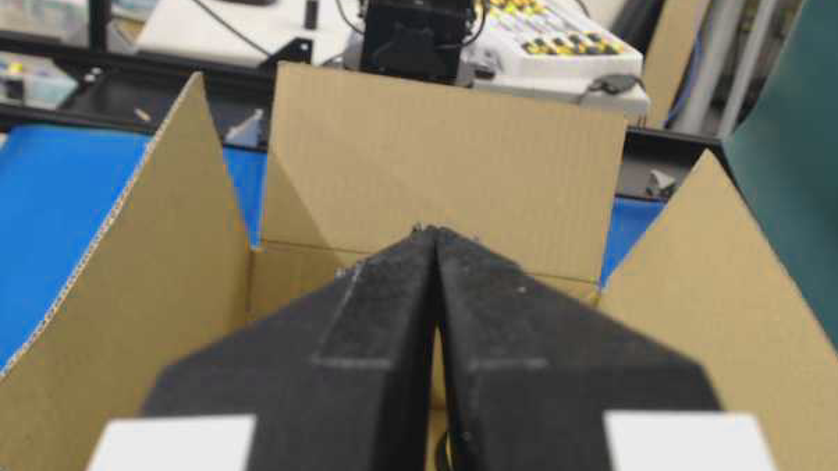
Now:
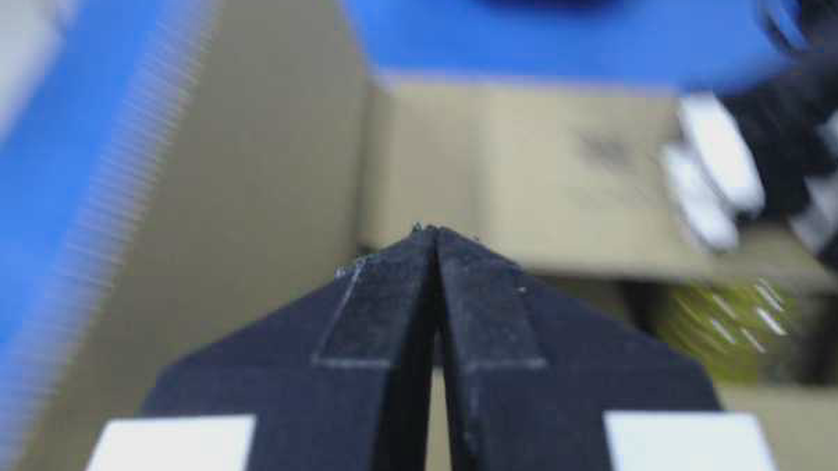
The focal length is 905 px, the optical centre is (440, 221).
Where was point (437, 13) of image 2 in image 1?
hidden
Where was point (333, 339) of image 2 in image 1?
on the gripper
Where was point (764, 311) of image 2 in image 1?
hidden
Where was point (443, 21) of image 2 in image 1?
hidden
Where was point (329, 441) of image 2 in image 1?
on the gripper
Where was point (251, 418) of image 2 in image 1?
on the gripper
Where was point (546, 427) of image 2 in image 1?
on the gripper
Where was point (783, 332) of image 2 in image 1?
hidden
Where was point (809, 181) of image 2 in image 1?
hidden
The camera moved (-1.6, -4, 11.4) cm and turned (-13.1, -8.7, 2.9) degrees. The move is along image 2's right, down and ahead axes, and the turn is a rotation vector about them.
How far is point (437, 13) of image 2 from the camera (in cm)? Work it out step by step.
Match in image 1: hidden, so can't triangulate
Depth ≈ 64.3 cm
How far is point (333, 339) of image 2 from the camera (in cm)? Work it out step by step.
Match in image 1: it moves with the camera, so can't triangulate
Depth ≈ 10.5 cm
